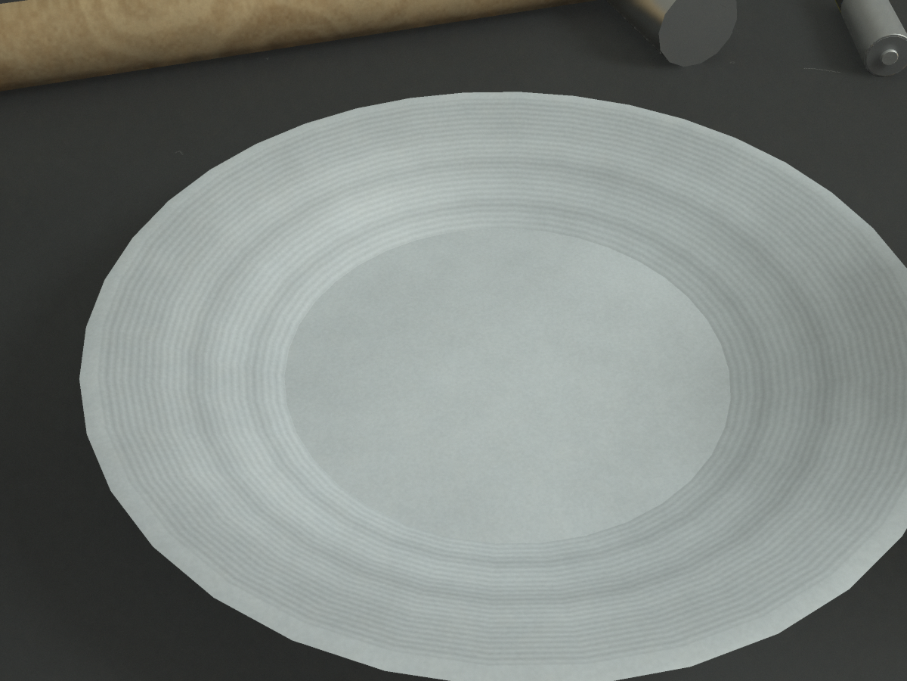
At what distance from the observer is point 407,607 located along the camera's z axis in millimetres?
152

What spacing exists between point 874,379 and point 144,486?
5.29 inches

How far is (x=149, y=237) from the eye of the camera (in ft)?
0.696

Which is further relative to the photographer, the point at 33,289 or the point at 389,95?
the point at 389,95

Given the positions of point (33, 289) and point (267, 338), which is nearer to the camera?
point (267, 338)

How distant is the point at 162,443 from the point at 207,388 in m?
0.020

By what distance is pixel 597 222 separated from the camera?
0.240m

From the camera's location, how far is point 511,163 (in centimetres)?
24.9

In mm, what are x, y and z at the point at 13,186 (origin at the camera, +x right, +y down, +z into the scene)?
(-119, -42, 265)

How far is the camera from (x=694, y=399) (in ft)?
0.654

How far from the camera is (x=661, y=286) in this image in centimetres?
22.6

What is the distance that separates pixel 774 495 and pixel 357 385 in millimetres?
84

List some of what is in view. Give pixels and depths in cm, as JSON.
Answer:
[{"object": "plate", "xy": [507, 388], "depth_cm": 20.2}]

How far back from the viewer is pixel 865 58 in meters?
0.301

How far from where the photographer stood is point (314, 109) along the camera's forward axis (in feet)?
0.963

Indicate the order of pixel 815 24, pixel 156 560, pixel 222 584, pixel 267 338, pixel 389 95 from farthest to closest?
pixel 815 24
pixel 389 95
pixel 267 338
pixel 156 560
pixel 222 584

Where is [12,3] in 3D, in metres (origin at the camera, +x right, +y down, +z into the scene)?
(-0.131, -0.100, 0.290)

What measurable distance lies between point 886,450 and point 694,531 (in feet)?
0.119
